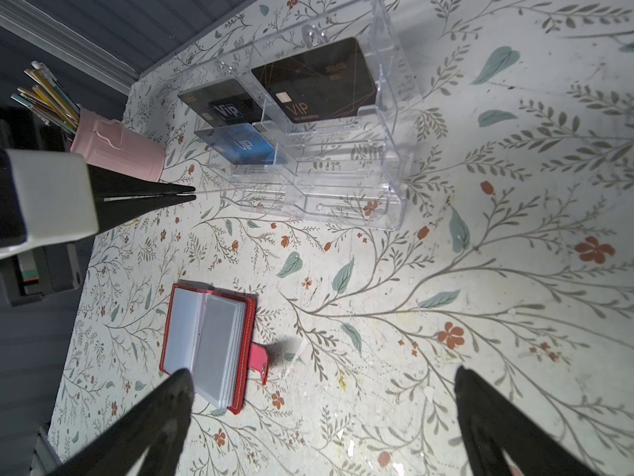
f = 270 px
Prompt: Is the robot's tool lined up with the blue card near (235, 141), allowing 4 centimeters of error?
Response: no

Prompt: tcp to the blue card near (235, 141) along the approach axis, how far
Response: about 19.3 centimeters

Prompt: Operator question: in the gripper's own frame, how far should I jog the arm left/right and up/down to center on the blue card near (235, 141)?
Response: left 8.8 centimeters; up 4.9 centimeters

